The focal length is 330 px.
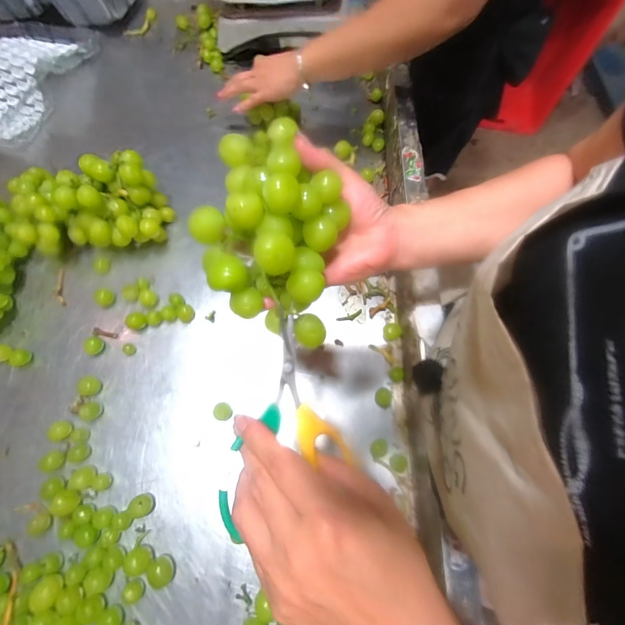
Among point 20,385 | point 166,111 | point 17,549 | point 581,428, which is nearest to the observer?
point 581,428

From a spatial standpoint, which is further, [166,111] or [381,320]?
[166,111]

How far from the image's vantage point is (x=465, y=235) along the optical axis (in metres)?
0.288

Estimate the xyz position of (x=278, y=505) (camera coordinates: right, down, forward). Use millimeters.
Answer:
(-18, 101, 175)

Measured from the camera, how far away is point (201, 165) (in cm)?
64.7

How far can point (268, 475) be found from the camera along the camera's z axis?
18.7cm

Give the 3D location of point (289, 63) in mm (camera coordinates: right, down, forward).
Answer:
(-35, -385, 508)

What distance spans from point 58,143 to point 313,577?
0.819 metres

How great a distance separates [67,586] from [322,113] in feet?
2.641

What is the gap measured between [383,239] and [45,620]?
20.61 inches

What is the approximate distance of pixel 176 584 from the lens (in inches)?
14.78

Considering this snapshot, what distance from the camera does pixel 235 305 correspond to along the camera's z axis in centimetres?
23.6

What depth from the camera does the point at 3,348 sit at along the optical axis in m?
0.461

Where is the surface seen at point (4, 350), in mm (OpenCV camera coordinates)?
(-426, 52, 460)

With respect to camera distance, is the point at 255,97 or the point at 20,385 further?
the point at 255,97

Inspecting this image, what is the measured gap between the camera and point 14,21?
713 millimetres

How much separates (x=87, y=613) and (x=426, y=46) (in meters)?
0.811

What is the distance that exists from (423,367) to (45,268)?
60.8 centimetres

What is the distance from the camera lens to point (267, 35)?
642 mm

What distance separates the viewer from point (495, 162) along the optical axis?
1714 millimetres

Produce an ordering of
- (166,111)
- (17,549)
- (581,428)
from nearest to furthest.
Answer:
(581,428) < (17,549) < (166,111)

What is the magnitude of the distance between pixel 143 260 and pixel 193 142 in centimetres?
28.4

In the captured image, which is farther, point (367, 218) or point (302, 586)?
point (367, 218)
